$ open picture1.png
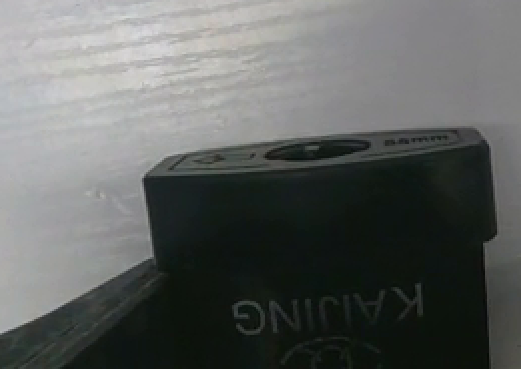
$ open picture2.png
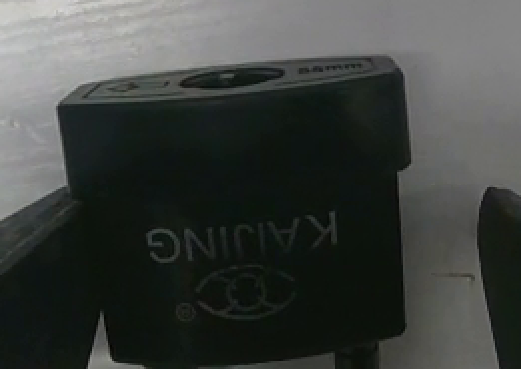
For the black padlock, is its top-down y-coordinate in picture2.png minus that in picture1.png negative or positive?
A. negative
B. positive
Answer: A
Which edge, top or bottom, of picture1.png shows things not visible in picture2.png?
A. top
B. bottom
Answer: A
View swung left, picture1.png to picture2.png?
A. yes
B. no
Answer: B
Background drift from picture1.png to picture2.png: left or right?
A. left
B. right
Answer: A
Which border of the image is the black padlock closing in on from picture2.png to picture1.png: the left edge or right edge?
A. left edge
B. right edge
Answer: B
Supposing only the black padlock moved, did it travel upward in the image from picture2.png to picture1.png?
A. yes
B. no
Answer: B
